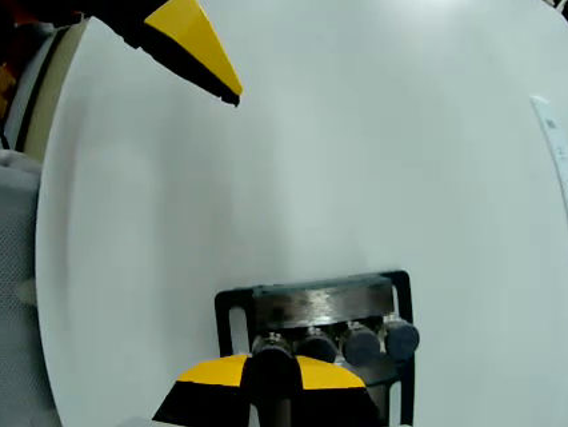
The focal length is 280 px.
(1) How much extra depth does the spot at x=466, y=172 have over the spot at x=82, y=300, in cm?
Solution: 3.2 cm
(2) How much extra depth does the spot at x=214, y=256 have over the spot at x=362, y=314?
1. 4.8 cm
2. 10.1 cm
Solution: 1
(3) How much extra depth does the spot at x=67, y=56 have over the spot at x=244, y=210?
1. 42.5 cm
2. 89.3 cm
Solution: 2
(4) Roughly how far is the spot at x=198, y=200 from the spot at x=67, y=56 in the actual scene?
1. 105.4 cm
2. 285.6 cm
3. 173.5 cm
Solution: 3
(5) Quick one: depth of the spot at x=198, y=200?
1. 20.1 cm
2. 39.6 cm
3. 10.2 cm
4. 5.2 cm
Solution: 1
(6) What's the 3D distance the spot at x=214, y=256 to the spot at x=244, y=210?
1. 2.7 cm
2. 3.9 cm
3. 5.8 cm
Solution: 2
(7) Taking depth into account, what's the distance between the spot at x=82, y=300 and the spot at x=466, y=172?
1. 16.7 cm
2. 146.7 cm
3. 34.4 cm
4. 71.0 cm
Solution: 3
